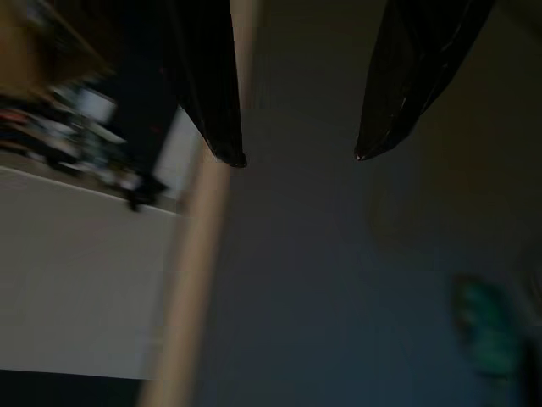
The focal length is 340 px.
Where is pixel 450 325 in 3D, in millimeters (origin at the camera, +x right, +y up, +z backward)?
(189, -123, -359)

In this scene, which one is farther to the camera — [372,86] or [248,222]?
[248,222]

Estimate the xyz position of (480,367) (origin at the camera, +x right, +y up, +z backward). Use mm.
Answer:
(218, -167, -355)

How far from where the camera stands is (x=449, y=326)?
0.358 meters

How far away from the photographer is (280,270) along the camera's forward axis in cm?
28.9

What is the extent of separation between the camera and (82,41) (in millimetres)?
868

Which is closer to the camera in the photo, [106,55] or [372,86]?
[372,86]

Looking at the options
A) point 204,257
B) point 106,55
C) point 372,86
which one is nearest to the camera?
point 372,86

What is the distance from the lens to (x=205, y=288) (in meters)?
0.254

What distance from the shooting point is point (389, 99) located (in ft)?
0.268

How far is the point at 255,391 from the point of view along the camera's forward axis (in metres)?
0.244

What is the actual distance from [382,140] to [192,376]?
0.683ft

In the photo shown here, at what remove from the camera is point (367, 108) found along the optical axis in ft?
0.316

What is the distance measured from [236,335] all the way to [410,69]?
0.741 ft

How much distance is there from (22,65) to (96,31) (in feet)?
0.863

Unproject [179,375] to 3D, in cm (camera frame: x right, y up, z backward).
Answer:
(-6.2, -11.1, -22.5)

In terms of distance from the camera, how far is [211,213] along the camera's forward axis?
0.280m

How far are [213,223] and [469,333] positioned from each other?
30.3 centimetres

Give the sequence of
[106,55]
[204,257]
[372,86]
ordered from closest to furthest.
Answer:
[372,86] < [204,257] < [106,55]

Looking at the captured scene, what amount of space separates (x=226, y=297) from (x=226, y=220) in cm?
6.3

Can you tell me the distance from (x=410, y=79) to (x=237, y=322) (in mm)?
223

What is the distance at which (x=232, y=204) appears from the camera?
0.955 ft
